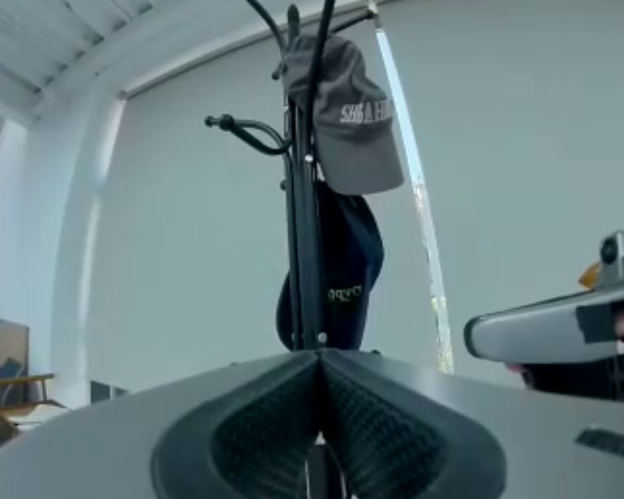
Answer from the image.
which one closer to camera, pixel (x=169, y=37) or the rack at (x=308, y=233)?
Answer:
rack at (x=308, y=233)
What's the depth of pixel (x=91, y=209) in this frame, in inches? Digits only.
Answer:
58.5
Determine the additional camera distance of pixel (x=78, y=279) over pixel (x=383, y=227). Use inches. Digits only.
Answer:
15.8
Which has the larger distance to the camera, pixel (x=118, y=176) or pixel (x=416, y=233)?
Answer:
pixel (x=118, y=176)
